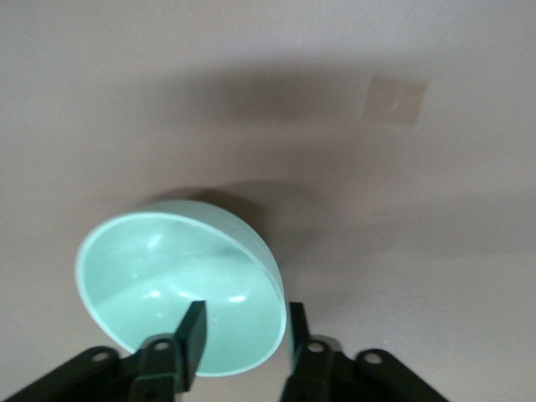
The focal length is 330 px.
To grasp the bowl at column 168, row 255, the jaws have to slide left.
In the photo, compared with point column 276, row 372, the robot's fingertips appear higher.
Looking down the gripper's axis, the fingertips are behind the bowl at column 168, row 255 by 3 in.
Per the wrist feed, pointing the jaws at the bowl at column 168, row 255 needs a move up.
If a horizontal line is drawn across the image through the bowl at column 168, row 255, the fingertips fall below it.
